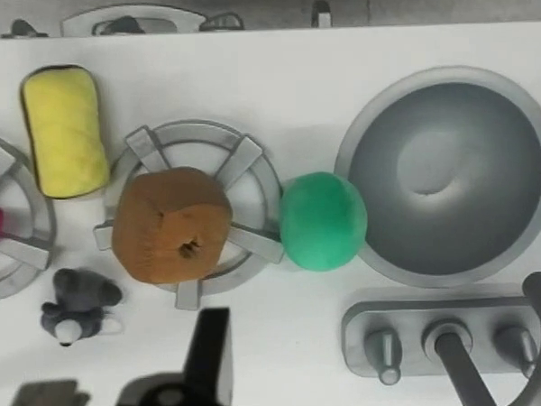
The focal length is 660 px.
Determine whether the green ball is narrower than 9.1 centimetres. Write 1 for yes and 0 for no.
1
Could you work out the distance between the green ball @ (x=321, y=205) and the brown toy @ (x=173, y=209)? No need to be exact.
10 centimetres
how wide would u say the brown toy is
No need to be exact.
7 centimetres
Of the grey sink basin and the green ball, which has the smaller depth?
the green ball
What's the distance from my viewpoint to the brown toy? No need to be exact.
42 centimetres
